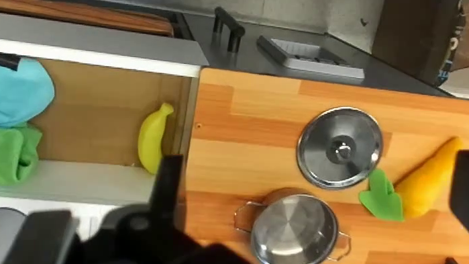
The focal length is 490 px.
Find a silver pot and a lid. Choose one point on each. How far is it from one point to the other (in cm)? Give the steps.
Silver pot: pixel (295, 232), depth ≈ 55.8 cm
Lid: pixel (340, 145), depth ≈ 53.5 cm
Offset in the image plane ≈ 11.0 cm
Depth offset = 55.8 − 53.5 = 2.3 cm
Straight-line distance = √(offset in the image plane² + depth offset²) = √(11.0² + 2.3²) = 11.2 cm
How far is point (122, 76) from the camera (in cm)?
57.0
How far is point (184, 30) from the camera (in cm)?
76.6
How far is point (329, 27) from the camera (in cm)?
111.4
